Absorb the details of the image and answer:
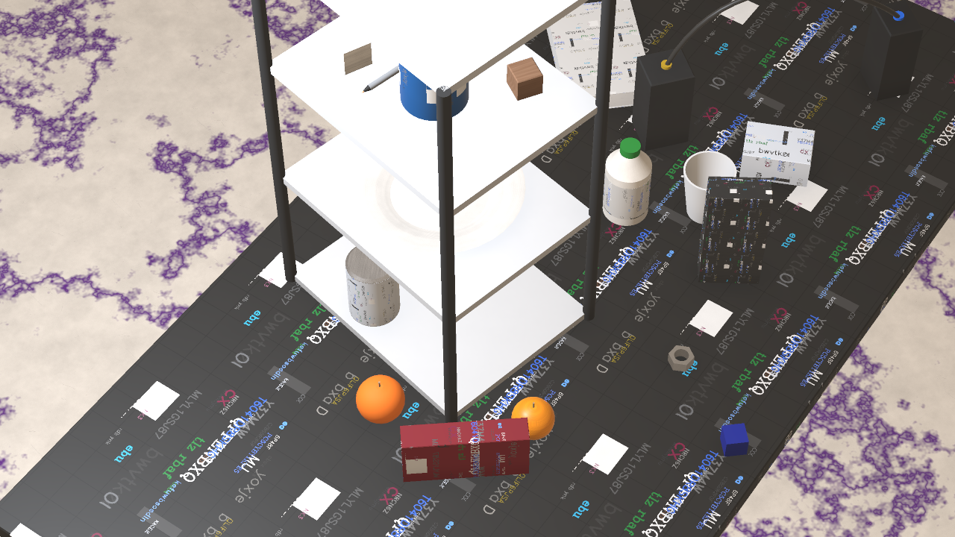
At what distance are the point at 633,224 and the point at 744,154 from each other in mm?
202

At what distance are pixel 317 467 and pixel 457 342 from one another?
0.916 ft

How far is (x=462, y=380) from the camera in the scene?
2928 millimetres

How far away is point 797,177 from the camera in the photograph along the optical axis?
3149 mm

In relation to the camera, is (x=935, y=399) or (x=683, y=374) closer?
(x=683, y=374)

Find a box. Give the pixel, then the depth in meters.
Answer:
(777, 153), 3.134 meters

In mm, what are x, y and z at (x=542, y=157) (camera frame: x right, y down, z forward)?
(101, -171, 3200)

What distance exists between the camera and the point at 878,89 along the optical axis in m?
3.250

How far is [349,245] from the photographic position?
3.079 meters

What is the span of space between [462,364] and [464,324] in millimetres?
70

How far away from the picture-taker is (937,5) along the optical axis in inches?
174.88

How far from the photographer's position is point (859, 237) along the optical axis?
3101 mm

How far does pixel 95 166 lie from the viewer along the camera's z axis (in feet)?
13.675

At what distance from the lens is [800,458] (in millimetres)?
3735

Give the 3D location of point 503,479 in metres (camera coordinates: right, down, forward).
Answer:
(0.035, 0.289, 2.840)

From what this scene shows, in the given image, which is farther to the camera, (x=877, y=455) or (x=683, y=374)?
(x=877, y=455)

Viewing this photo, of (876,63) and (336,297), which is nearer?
(336,297)

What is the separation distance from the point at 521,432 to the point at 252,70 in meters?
1.752
